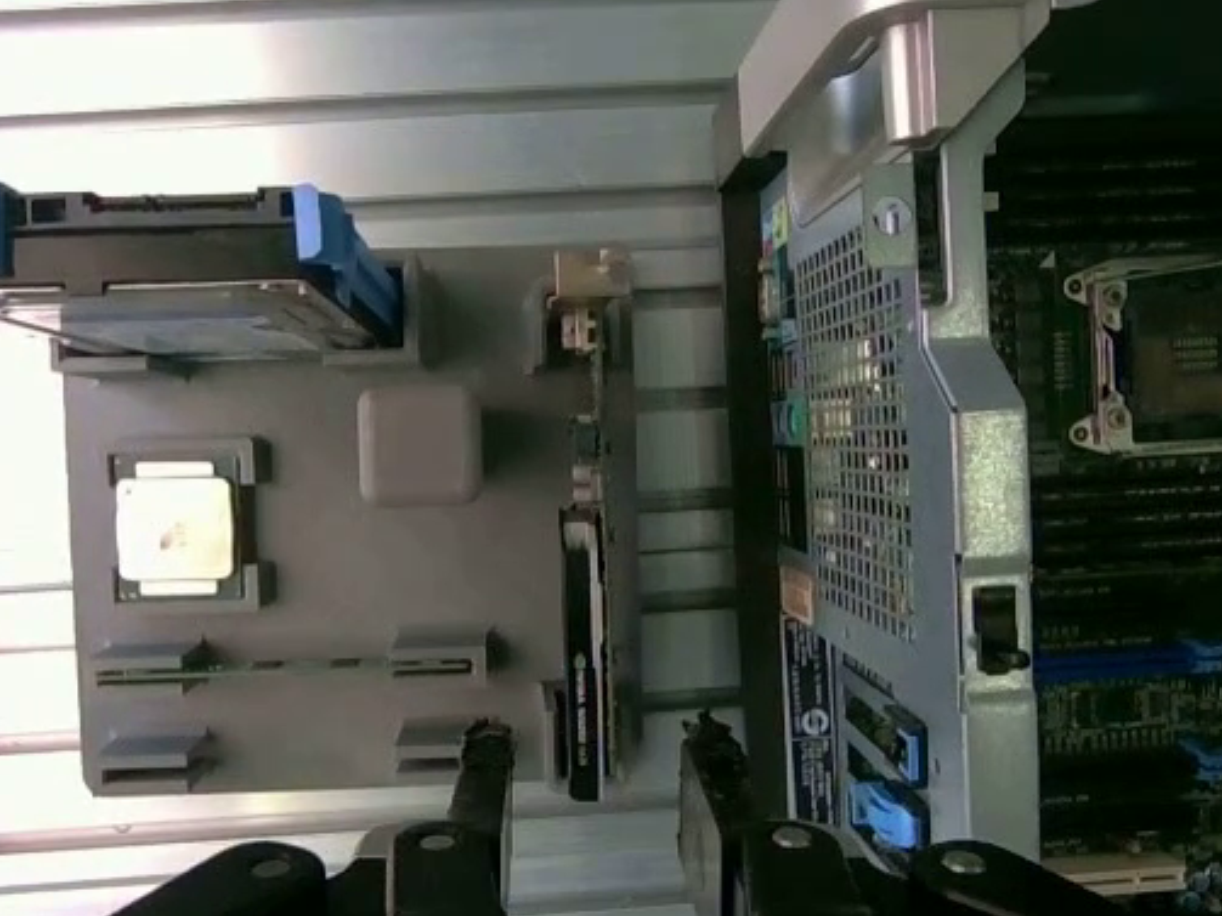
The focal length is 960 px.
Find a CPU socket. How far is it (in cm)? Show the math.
Position in the image: (1198, 341)
Opposite edges: (1189, 255), (1196, 450)
Apparent size = sqrt((1196 - 1189)^2 + (450 - 255)^2) = 195 px
Real size: about 7.4 cm
Depth = focal length * real size / apparent size = 960 * 7.4 / 195 = 36.4 cm
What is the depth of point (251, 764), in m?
0.369
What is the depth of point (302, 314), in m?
0.257
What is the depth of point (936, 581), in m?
0.222
